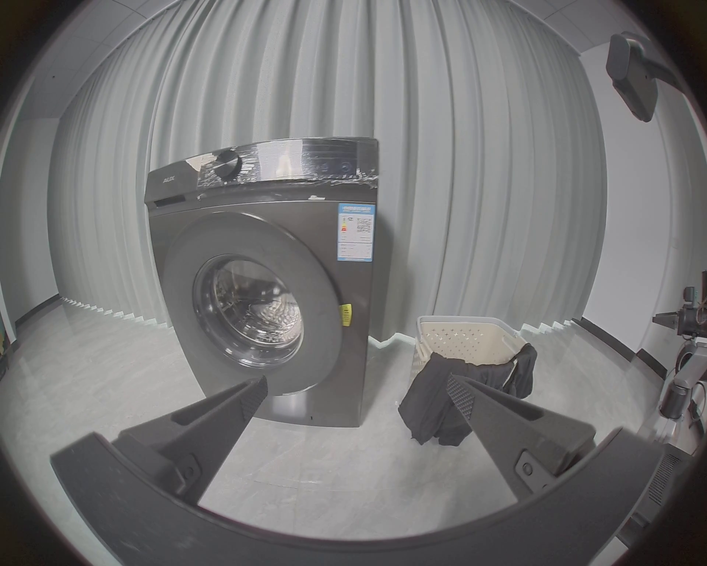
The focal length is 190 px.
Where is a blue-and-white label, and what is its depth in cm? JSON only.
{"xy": [357, 219], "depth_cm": 35.1}
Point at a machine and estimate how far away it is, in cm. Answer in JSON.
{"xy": [263, 230], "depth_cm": 32.1}
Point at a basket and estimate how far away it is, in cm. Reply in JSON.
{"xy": [479, 341], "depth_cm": 70.1}
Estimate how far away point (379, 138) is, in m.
0.779
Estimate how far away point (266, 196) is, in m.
0.332
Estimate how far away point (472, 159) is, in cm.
76.8
